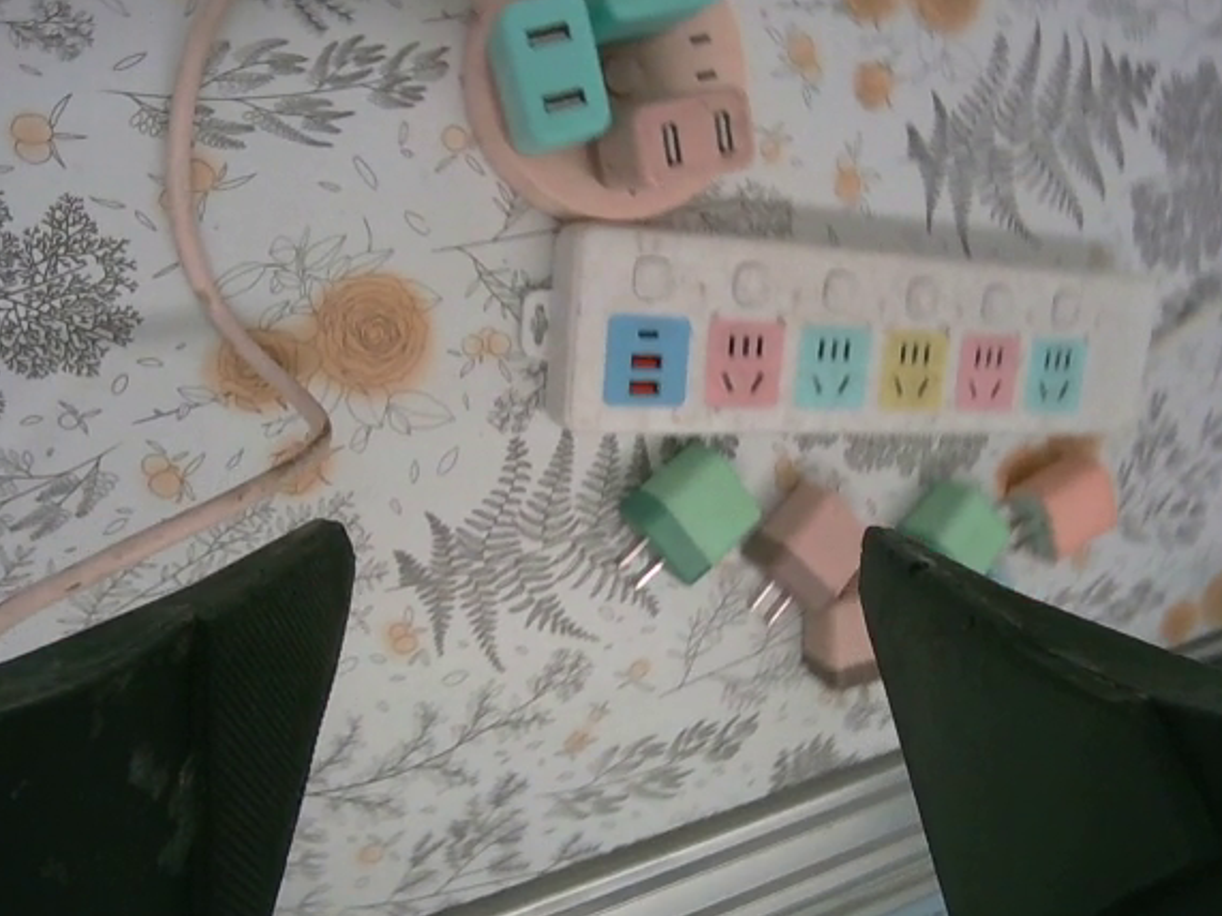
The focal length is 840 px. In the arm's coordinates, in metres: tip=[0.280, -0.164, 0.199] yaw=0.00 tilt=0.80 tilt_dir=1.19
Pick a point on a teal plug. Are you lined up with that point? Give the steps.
Teal plug: at (544, 52)
Spot straight below the gripper: (431, 418)
Gap right in the picture: about 0.022 m
Gap up in the picture: about 0.114 m
Picture right, in the arm's axes = (cos(yaw), sin(yaw)) = (cos(0.00), sin(0.00)) = (1.000, 0.000)
Picture up, in the arm's axes = (-sin(yaw), cos(yaw)) = (0.000, 1.000)
Move = gap right * picture right + gap up * picture up = 0.022 * (1.000, 0.000) + 0.114 * (0.000, 1.000) = (0.022, 0.114) m
Goal = tip + move = (0.280, -0.164) + (0.022, 0.114) = (0.302, -0.050) m
Length of the move = sqrt(0.022^2 + 0.114^2) = 0.116 m
Lined up (within 0.02 m)? 0.116 >= 0.02, so no
